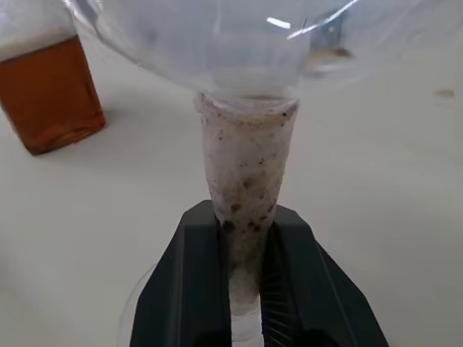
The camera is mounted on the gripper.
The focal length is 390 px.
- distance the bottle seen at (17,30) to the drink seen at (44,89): 3 cm.
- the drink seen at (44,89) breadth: 5 cm.
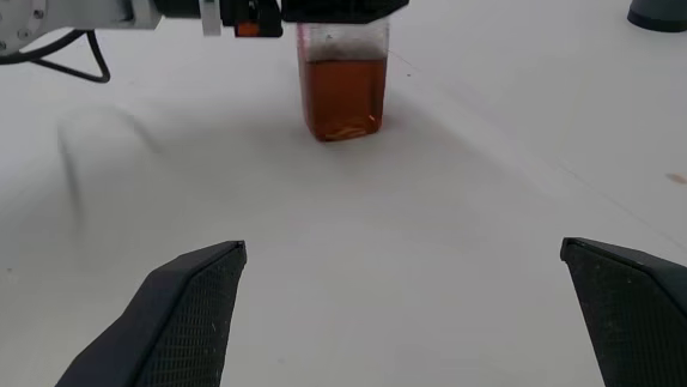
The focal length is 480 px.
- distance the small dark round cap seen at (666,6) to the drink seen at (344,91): 38 cm.
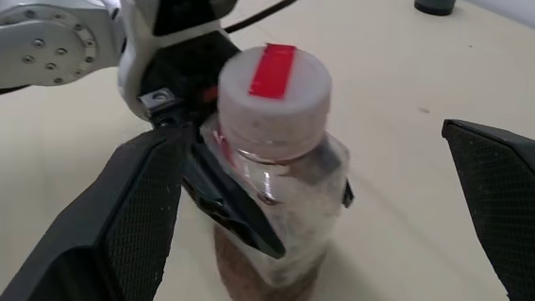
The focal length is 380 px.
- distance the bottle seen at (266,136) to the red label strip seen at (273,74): 2 cm.
